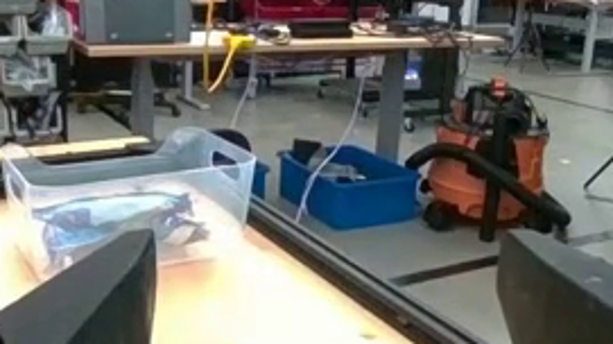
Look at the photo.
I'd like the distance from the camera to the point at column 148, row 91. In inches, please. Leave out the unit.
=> 103
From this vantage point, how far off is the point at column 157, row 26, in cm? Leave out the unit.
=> 230
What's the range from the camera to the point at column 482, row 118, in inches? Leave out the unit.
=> 113
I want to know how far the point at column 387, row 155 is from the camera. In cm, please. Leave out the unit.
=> 336
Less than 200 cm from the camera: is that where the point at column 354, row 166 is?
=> no
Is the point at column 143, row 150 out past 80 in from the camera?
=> no
